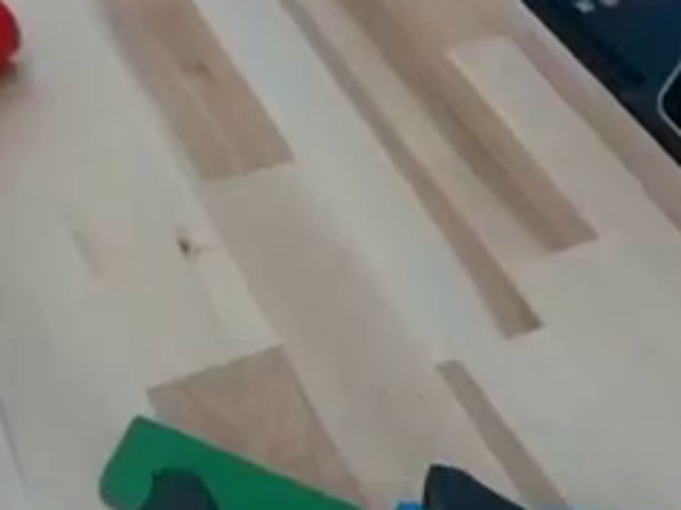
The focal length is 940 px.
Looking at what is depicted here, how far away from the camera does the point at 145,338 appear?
291 millimetres

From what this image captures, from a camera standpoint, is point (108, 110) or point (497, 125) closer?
point (108, 110)

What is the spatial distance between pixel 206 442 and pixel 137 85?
160mm

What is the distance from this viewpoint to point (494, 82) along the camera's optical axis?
1.321 feet

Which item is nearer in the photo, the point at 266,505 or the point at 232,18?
the point at 266,505

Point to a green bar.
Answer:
(238, 508)

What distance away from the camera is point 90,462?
0.261 m

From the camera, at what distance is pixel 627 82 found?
0.413m

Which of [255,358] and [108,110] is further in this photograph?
[108,110]

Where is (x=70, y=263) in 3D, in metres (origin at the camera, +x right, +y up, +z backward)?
(-0.091, -0.003, -0.306)

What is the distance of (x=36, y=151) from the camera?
0.336 metres

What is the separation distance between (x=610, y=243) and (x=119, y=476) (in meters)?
0.200

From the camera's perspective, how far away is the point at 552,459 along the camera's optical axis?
0.946 ft

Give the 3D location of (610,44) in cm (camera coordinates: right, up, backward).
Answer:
(11.4, 9.0, -43.3)

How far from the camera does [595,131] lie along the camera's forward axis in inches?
15.48

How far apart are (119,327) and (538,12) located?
24.9 centimetres

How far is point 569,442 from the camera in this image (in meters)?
0.293

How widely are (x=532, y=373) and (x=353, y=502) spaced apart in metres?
0.078
